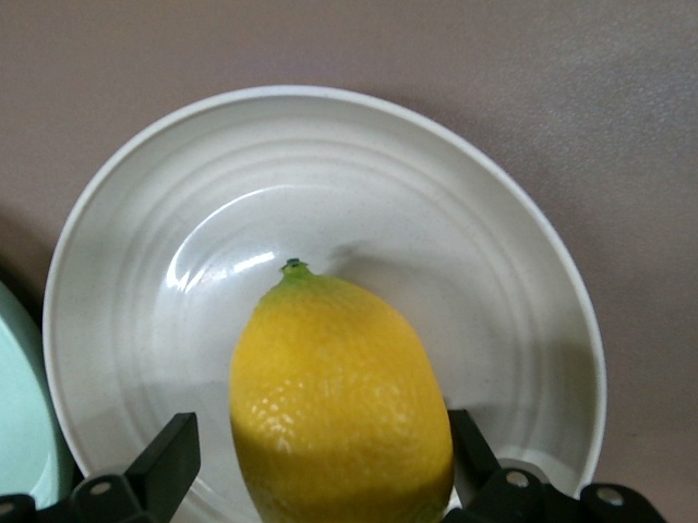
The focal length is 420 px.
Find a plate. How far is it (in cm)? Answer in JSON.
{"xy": [253, 179], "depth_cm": 15.2}
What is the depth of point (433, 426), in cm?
10.7
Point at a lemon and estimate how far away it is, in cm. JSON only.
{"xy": [340, 416], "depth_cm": 10.0}
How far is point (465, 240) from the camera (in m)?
0.138
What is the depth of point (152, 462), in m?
0.116
